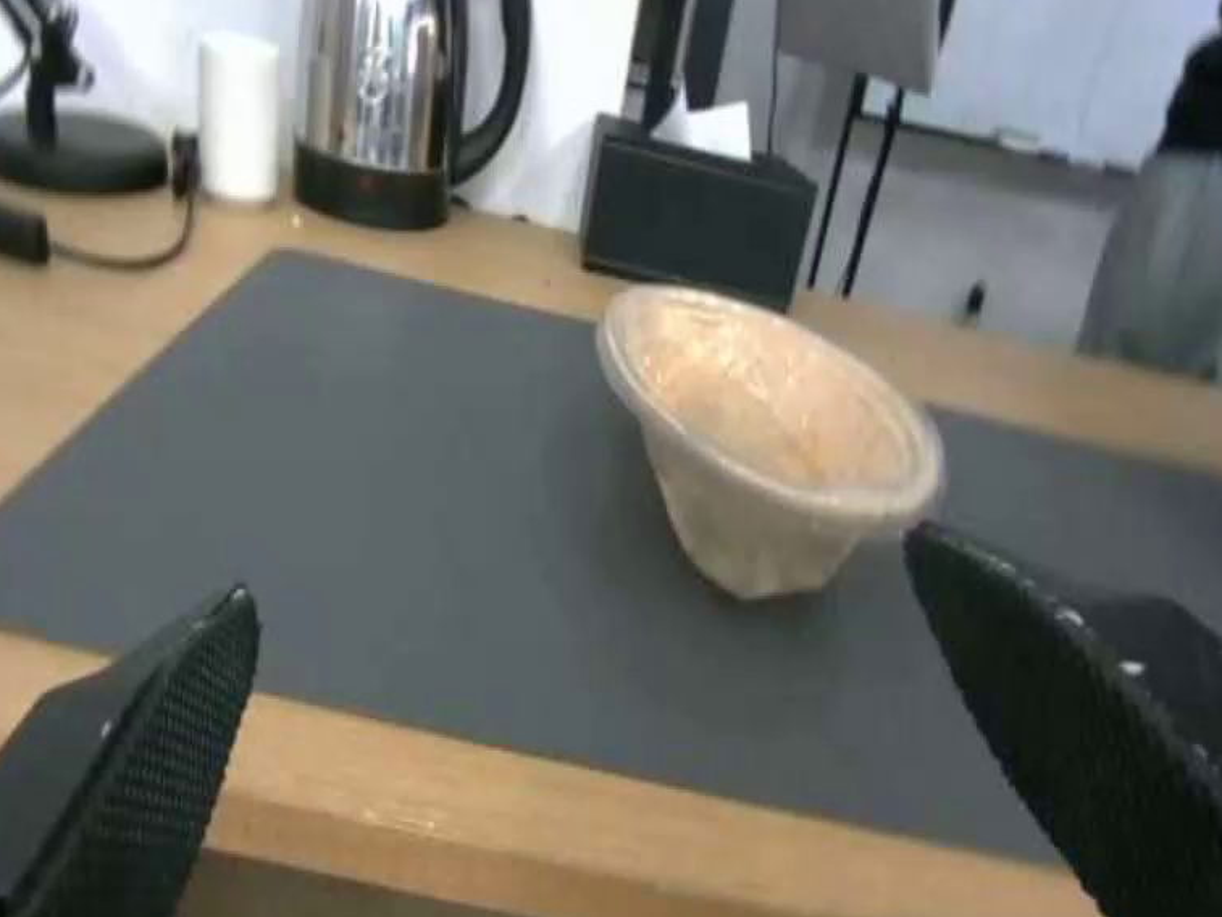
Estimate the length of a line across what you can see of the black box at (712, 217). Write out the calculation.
Real size ≈ 20.2 cm
Edge pixels: (586, 189), (804, 238)
Size in pixels = √((804 − 586)² + (238 − 189)²) = 223 px
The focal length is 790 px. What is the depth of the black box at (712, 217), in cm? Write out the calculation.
Depth = focal length × real size / size in pixels = 790 × 20.2 / 223 = 71.6 cm
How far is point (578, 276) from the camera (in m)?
0.71
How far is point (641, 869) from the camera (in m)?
0.24
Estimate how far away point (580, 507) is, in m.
0.40
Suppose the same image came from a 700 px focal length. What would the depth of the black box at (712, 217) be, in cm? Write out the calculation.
Depth = focal length × real size / size in pixels = 700 × 20.2 / 223 = 63.4 cm
